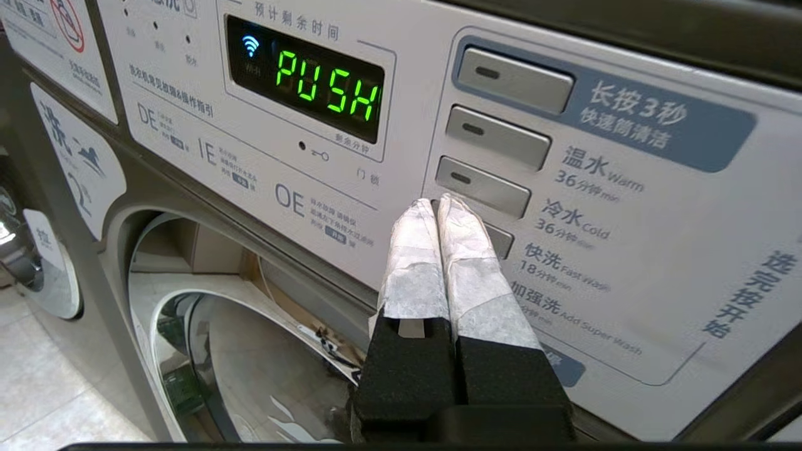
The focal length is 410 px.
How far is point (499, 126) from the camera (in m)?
0.109
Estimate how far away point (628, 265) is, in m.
0.108
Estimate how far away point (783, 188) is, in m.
0.084
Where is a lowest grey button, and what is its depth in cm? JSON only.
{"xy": [530, 85], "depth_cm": 10.0}
